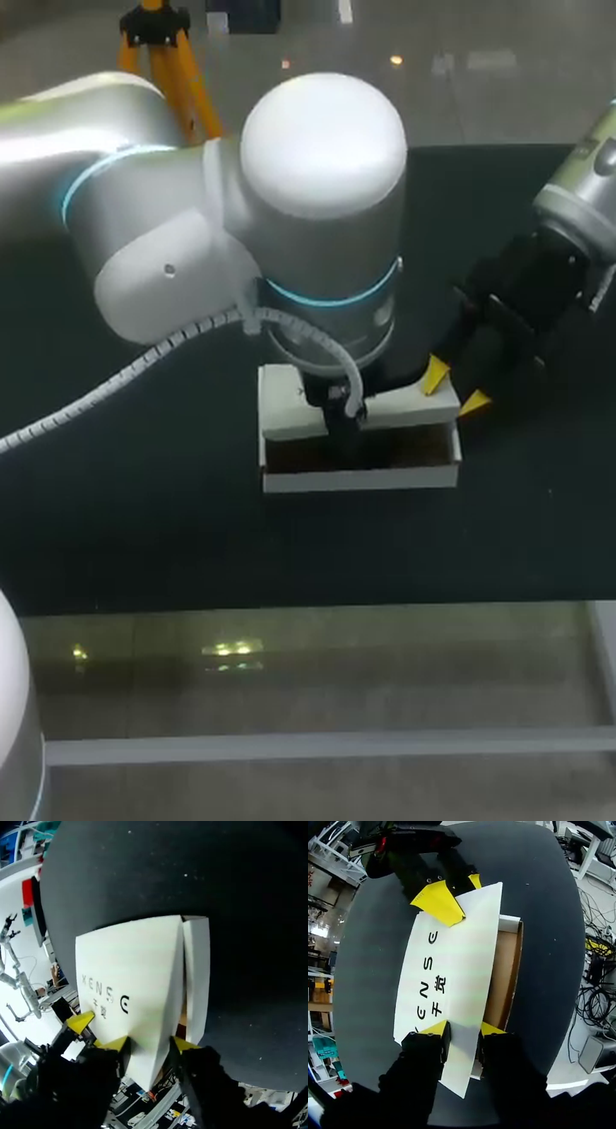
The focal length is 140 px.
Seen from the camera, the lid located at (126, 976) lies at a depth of eleven centimetres.
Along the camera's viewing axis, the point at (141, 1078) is eleven centimetres out.
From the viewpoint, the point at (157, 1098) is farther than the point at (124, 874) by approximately eighty-two centimetres.
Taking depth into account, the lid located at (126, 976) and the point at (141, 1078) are eleven centimetres apart.
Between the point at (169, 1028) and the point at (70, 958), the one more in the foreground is the point at (169, 1028).
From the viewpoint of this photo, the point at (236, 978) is ten centimetres away.
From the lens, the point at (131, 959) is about ten centimetres away.
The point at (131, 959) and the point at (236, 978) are nine centimetres apart.
